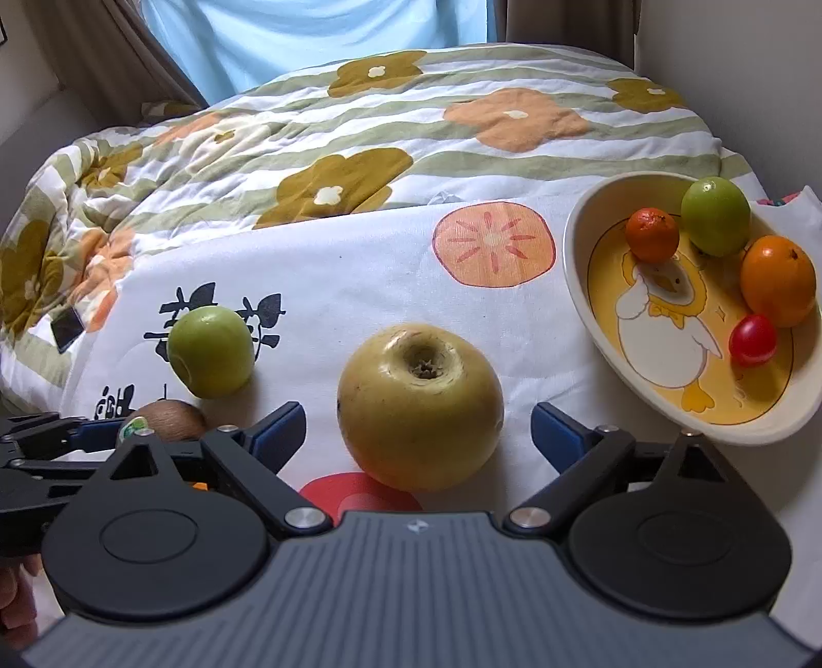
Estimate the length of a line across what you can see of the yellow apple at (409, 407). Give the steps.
Actual size: about 5.5 cm
Opposite edges: (337, 407), (503, 407)
Size in the image = 503 - 337 = 166 px
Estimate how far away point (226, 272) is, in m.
0.267
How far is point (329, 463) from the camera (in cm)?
17.7
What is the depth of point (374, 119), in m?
0.726
